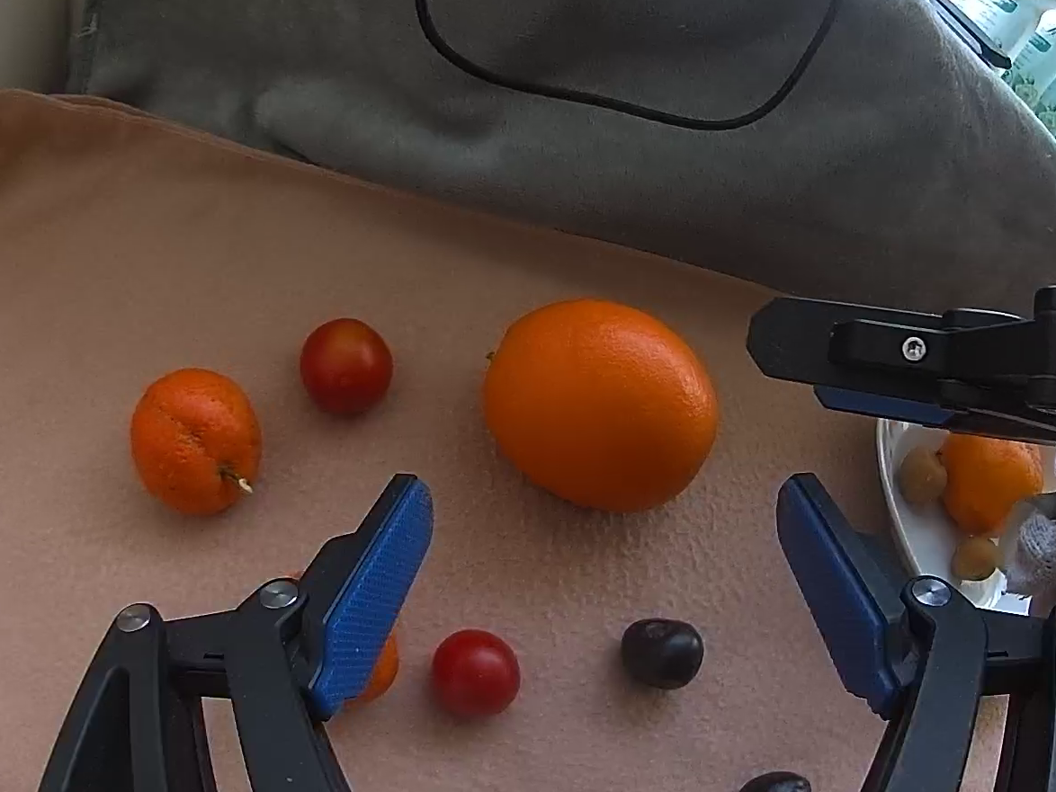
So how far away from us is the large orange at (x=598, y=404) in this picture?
0.153 metres
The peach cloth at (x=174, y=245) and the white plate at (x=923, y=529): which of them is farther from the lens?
The white plate
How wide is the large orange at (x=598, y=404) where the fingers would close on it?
0.072 metres
